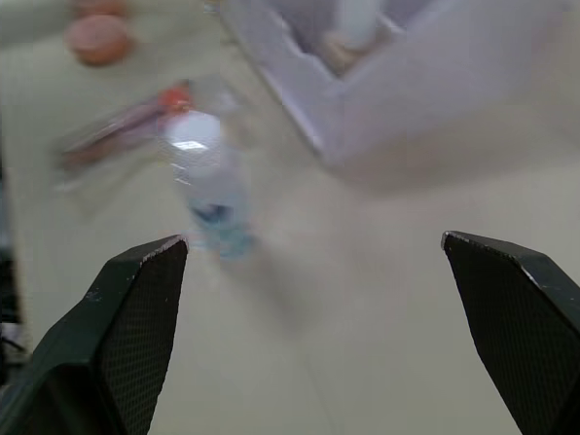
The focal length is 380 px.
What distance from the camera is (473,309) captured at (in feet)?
0.292

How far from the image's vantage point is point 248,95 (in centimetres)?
32.5

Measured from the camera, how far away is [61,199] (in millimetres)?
273

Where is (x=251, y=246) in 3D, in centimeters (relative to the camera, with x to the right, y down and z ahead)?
(-2.5, 1.9, 24.9)

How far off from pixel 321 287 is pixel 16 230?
215 millimetres

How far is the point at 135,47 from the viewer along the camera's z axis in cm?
36.5

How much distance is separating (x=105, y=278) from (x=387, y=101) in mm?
224

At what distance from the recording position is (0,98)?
1.091 feet

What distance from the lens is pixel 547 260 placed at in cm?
7.3

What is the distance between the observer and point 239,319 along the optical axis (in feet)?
0.736

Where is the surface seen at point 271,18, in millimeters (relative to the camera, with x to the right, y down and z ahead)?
(-14, -145, 276)

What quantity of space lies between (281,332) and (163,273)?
0.149 meters

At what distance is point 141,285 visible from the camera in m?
0.070

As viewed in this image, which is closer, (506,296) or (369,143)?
(506,296)

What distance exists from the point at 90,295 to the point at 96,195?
23.4cm

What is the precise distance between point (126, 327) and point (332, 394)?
163 mm

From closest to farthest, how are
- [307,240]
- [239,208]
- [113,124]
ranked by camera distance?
1. [239,208]
2. [307,240]
3. [113,124]

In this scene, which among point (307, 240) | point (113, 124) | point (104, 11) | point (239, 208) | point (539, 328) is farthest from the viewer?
point (104, 11)

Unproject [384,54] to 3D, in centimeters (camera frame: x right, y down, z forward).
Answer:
(5.4, -9.3, 21.7)

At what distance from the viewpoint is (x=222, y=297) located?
0.760 feet

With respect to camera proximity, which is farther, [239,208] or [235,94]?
[235,94]

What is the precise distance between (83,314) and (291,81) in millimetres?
261
